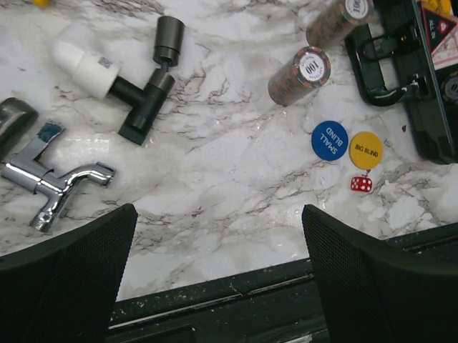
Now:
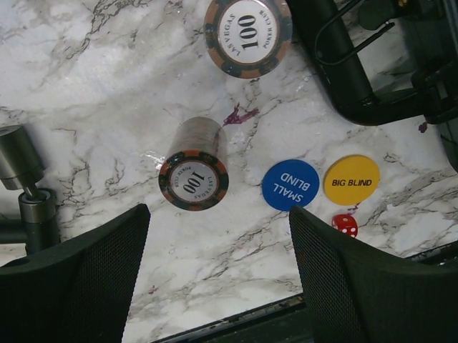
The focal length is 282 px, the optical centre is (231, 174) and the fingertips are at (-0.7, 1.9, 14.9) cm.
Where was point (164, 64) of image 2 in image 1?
[278, 36]
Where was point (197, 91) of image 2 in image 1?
[291, 57]
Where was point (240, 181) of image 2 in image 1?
[299, 126]
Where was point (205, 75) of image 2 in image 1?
[298, 51]
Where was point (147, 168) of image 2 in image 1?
[244, 93]
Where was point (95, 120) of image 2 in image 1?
[226, 49]
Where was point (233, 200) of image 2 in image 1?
[291, 139]
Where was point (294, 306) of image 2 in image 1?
[309, 277]
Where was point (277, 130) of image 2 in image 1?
[328, 99]
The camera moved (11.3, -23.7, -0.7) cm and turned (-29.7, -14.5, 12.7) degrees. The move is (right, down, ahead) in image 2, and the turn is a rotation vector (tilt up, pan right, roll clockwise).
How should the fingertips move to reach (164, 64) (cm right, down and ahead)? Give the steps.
Match in image 1: (278, 36)
Lens distortion: small
Corrected for the turn = (278, 36) rotated by (29.7, 14.5, -12.7) degrees = (334, -300)
Parallax in y = -300 − 64 = -364 px
Pixels from centre = -300 − 174 = -474 px
Depth = (focal length × move down − pixels from centre × move ahead) / parallax = (282 × (-23.7) − (-474) × (-0.7)) / (-364) = (-6683.4 − 331.8) / (-364) = -7015.2 / (-364) = 19.3 cm
Right of the camera = (x − centre x) × depth / focal length = (164 − 231) × 19.3 / 282 = -4.6 cm
Down from the camera = (y − centre y) × depth / focal length = (64 − 174) × 19.3 / 282 = -7.5 cm
From the fingertips = (right, down, depth) − fingertips = (-4.6, -7.5, 19.3) − (-0.7, 1.9, 14.9) = (-3.9, -9.4, 4.4) cm
Is that point where the fingertips would close? no
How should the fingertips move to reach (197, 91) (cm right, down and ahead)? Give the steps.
Match in image 1: (291, 57)
Lens distortion: small
Corrected for the turn = (291, 57) rotated by (29.7, 14.5, -12.7) degrees = (361, -257)
Parallax in y = -257 − 91 = -348 px
Pixels from centre = -257 − 174 = -431 px
Depth = (focal length × move down − pixels from centre × move ahead) / parallax = (282 × (-23.7) − (-431) × (-0.7)) / (-348) = (-6683.4 − 301.7) / (-348) = -6985.1 / (-348) = 20.1 cm
Right of the camera = (x − centre x) × depth / focal length = (197 − 231) × 20.1 / 282 = -2.4 cm
Down from the camera = (y − centre y) × depth / focal length = (91 − 174) × 20.1 / 282 = -5.9 cm
From the fingertips = (right, down, depth) − fingertips = (-2.4, -5.9, 20.1) − (-0.7, 1.9, 14.9) = (-1.7, -7.8, 5.2) cm
Is that point where the fingertips would close? no
